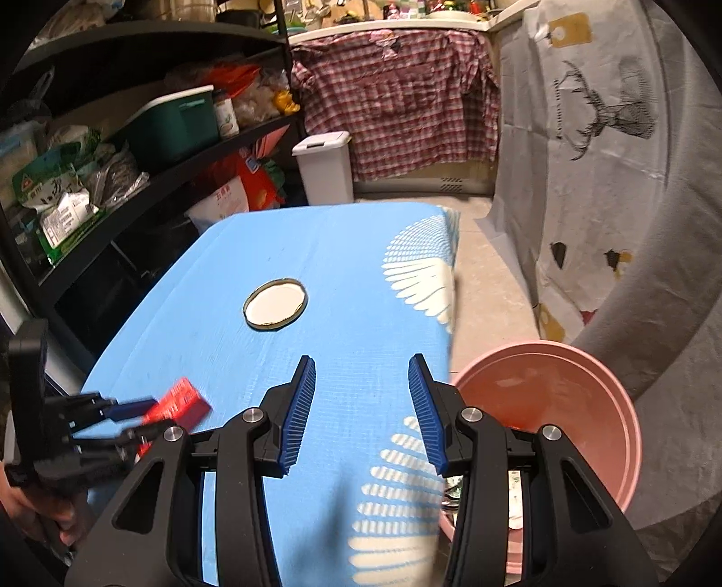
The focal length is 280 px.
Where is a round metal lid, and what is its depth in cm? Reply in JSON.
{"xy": [275, 305], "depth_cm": 31.1}
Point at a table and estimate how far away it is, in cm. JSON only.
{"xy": [351, 253], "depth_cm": 37.3}
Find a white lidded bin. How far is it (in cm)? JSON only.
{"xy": [324, 167], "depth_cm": 94.0}
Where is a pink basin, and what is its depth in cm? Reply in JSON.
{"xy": [586, 406], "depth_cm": 23.6}
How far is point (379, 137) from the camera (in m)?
1.01
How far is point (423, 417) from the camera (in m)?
0.09
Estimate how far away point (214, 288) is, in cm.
35.6
